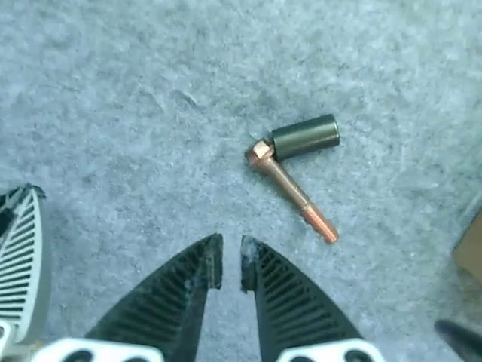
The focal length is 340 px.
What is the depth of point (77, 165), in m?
0.209
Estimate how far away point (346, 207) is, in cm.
20.3
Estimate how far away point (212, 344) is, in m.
0.231
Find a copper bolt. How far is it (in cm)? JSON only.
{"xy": [260, 157], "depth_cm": 18.5}
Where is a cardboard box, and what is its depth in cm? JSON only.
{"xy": [468, 252], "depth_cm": 19.3}
